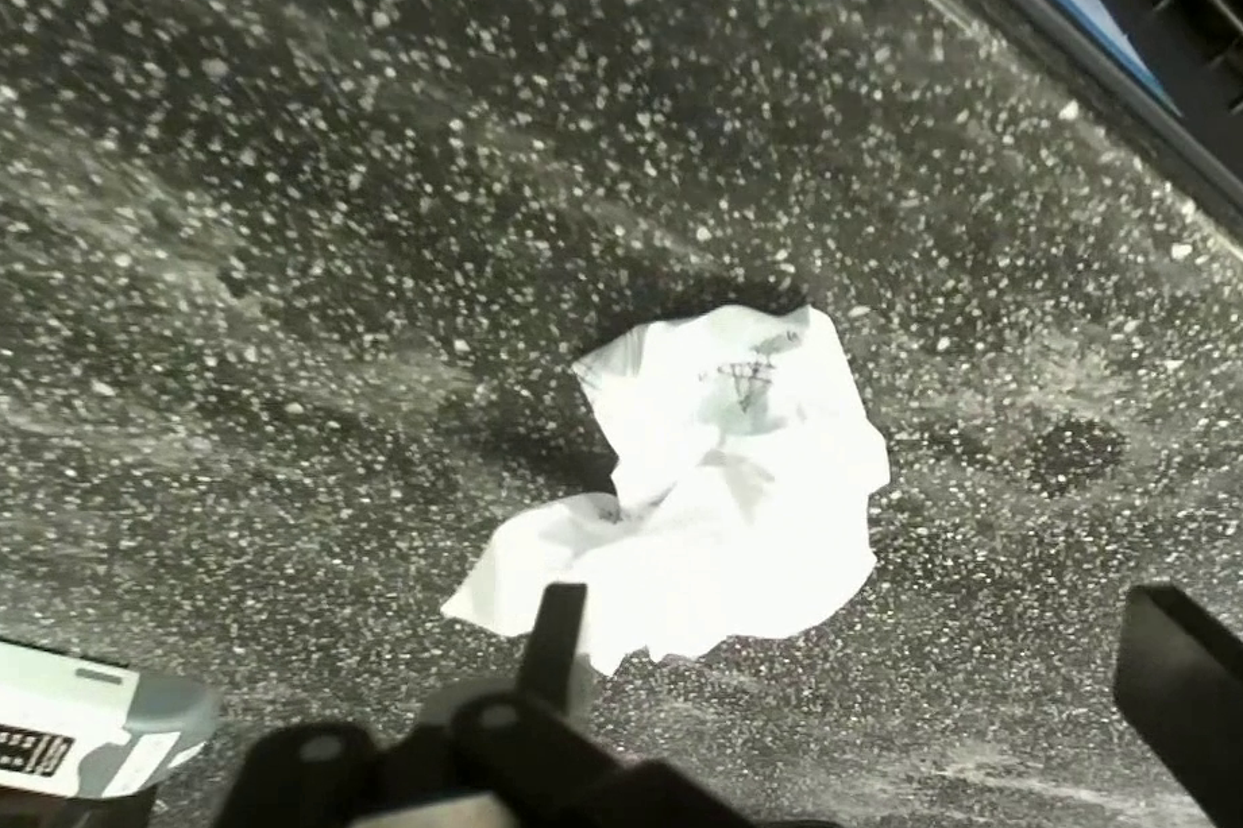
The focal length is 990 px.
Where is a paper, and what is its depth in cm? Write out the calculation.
Pixel: (724, 552)
Edge pixels: (499, 527), (883, 443)
Size in pixels = √((883 - 499)² + (527 - 443)²) = 393 px
Real size ≈ 10.0 cm
Distance = focal length × real size / size in pixels = 990 × 10.0 / 393 = 25.2 cm
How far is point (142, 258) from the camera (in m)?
0.22
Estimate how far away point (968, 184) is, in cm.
22.1
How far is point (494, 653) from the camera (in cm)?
37.1
